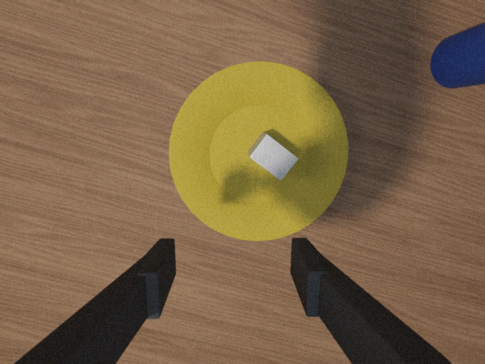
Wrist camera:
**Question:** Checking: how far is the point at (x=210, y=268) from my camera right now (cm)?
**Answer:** about 31.4 cm

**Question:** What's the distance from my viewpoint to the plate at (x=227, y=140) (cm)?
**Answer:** about 28.3 cm

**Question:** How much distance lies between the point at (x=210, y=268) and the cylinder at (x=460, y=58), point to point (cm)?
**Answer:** about 29.5 cm

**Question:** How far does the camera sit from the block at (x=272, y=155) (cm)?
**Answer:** about 24.9 cm

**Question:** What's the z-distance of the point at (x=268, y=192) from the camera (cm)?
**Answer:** about 29.5 cm

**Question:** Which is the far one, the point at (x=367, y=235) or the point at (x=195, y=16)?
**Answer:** the point at (x=367, y=235)

